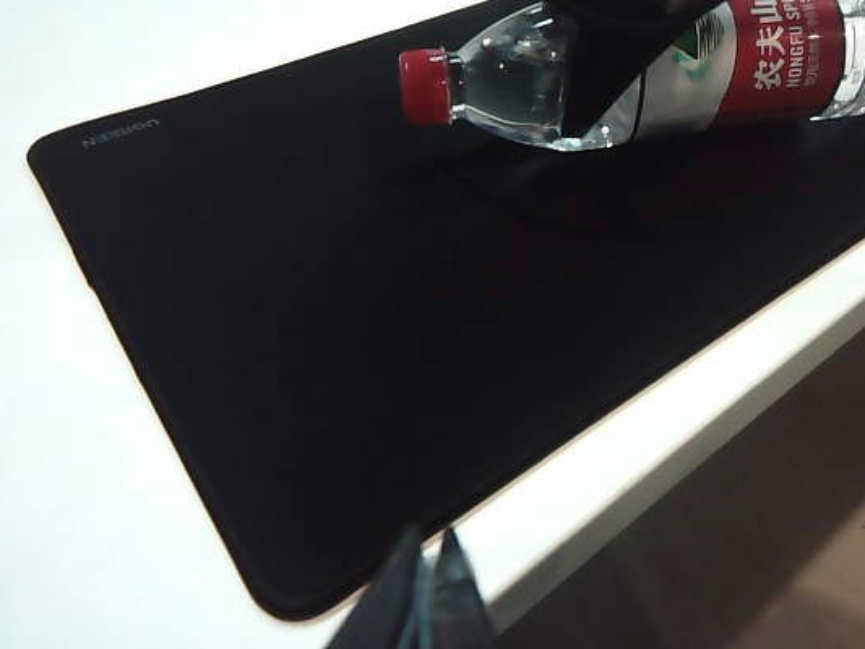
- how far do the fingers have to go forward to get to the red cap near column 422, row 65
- Approx. 241 mm.
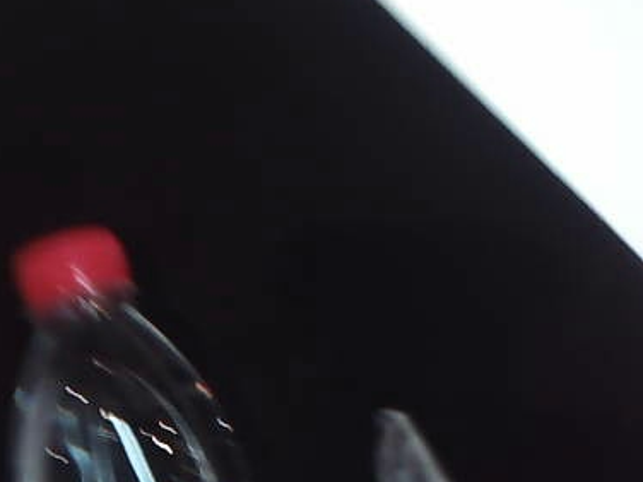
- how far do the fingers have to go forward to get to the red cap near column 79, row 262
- Approx. 113 mm.
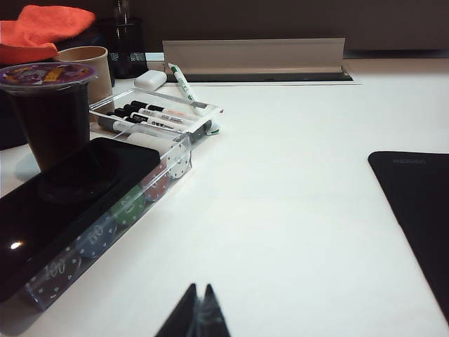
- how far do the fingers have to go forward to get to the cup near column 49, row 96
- Approx. 206 mm.
